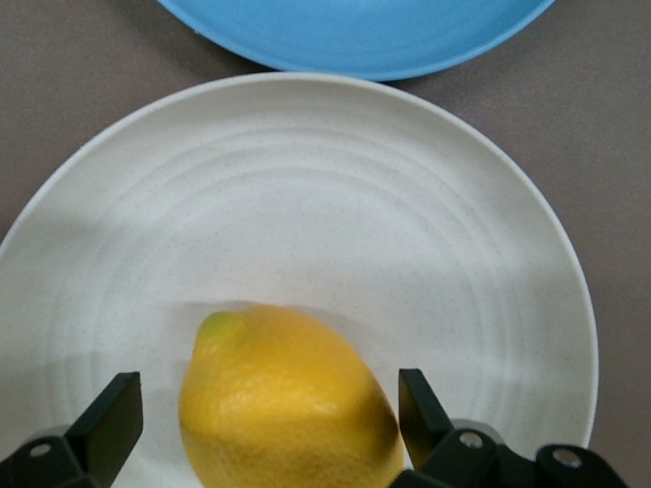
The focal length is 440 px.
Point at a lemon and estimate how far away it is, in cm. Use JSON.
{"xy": [285, 408], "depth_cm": 12.3}
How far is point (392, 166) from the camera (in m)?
0.168
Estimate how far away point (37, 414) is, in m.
0.157
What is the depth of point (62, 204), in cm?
14.2
